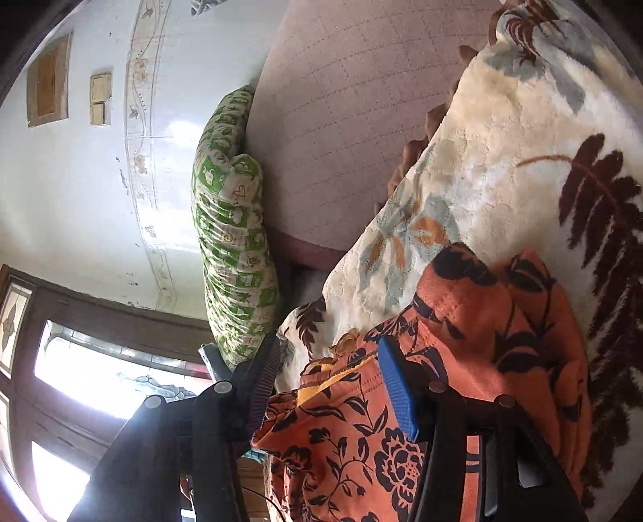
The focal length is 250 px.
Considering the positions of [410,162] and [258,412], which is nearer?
[258,412]

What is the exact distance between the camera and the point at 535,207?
0.098 m

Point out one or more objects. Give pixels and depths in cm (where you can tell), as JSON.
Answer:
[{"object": "pink quilted sheet", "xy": [342, 121], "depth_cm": 23.9}, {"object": "blanket", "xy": [502, 161], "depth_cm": 11.9}, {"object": "window", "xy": [80, 382]}]

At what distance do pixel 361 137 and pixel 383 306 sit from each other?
0.187m

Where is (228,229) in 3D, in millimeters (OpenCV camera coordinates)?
(-132, -61, 315)

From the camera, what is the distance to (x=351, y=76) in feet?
0.647

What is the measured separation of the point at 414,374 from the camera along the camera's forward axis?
86 mm

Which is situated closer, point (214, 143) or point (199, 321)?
point (214, 143)

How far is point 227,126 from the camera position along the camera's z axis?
30.8 cm

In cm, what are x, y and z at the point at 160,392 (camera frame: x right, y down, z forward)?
(-77.8, 55.6, 87.2)

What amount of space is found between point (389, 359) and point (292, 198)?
0.281m

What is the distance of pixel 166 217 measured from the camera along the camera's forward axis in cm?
70.7

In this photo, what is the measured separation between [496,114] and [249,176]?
270mm

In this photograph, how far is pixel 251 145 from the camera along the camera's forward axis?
0.311 metres

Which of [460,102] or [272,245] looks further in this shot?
[272,245]

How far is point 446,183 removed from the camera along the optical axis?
6.61 inches

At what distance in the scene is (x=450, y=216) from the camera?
6.49 inches

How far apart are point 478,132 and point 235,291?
1.277 feet
